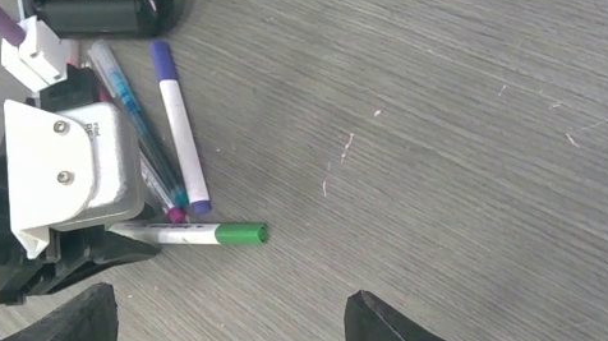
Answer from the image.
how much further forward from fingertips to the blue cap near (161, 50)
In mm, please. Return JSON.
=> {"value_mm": 250}
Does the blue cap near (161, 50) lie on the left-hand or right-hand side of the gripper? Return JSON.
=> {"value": "left"}
